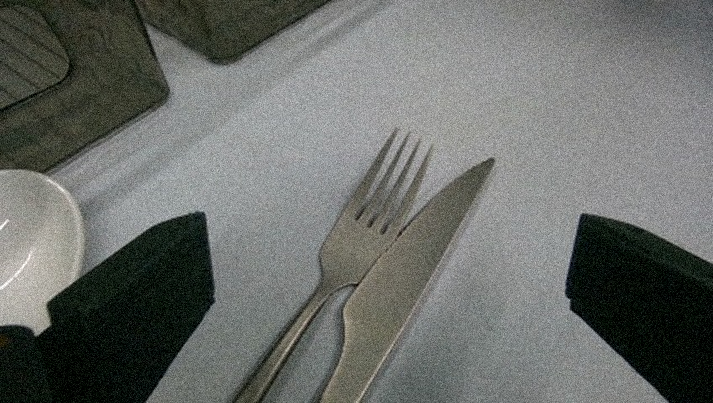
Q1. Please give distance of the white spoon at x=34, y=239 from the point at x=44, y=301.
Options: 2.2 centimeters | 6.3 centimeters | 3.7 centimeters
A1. 2.2 centimeters

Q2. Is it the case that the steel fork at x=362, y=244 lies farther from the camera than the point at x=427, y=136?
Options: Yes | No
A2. No

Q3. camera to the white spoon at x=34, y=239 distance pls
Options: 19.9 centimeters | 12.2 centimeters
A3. 12.2 centimeters

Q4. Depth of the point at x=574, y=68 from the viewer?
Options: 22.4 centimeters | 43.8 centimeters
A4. 22.4 centimeters

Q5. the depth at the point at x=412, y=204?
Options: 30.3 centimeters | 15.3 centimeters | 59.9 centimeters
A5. 15.3 centimeters

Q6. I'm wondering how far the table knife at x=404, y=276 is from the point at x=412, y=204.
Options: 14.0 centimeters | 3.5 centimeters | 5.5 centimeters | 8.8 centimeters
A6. 3.5 centimeters

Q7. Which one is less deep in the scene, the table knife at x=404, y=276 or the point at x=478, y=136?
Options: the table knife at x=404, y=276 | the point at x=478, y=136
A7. the table knife at x=404, y=276

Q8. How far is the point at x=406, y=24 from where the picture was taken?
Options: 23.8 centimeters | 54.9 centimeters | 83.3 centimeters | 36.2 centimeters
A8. 23.8 centimeters

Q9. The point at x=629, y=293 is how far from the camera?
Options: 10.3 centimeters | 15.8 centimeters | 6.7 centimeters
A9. 6.7 centimeters

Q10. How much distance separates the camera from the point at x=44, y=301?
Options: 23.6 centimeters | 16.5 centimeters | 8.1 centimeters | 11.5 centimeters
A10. 11.5 centimeters

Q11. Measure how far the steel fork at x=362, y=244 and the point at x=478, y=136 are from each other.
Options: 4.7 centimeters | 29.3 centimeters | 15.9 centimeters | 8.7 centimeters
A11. 8.7 centimeters

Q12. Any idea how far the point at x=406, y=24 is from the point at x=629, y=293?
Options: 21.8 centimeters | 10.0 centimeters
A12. 21.8 centimeters

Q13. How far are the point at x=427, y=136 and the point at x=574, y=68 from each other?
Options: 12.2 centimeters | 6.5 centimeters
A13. 12.2 centimeters

